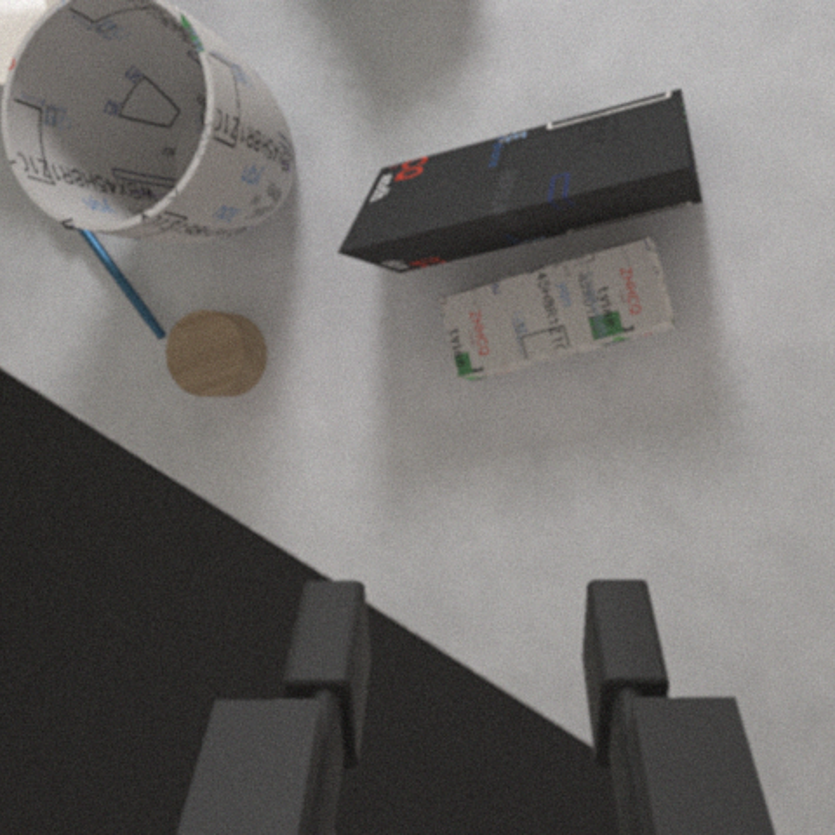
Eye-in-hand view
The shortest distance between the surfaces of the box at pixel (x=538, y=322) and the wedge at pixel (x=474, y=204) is 0.014 metres.
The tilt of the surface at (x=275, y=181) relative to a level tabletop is 77°.
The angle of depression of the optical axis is 71°.
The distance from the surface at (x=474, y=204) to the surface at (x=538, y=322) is 0.057 metres.
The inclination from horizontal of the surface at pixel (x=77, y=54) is 88°.
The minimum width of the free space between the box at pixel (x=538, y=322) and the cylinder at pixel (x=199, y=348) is 0.099 metres.
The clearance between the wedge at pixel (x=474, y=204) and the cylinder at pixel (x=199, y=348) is 0.076 metres.
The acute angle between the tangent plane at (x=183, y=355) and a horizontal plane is 0°.
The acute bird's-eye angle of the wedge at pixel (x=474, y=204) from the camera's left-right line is 11°.
